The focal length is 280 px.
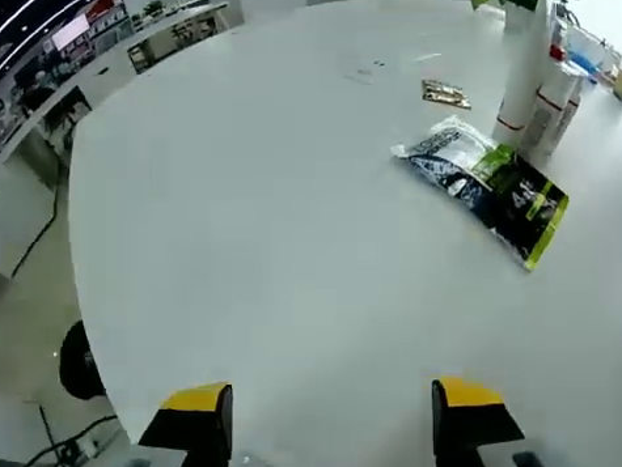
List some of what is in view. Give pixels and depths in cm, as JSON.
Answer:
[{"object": "flat sachet", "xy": [486, 183], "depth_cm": 20.1}, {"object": "round table", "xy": [290, 255], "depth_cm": 19.0}]

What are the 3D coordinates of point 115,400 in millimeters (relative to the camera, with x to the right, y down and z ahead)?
(-149, 118, 139)

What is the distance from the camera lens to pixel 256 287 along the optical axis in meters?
0.180

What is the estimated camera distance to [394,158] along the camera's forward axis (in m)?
0.231

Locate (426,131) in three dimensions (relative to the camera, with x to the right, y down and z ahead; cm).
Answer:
(11.5, -10.6, 25.0)

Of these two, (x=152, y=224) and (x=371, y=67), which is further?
(x=371, y=67)

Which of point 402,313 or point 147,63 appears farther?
point 147,63

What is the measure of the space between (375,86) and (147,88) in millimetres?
470

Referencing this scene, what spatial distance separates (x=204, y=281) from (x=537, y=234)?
264mm

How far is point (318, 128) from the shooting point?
266 mm

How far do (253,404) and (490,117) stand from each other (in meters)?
0.372

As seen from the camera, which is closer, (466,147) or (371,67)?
(466,147)

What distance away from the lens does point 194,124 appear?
1.015ft

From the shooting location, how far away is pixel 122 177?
278mm

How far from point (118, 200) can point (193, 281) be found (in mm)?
164

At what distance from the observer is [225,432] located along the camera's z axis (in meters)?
0.075

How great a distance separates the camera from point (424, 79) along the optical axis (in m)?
0.318

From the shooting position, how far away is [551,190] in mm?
189
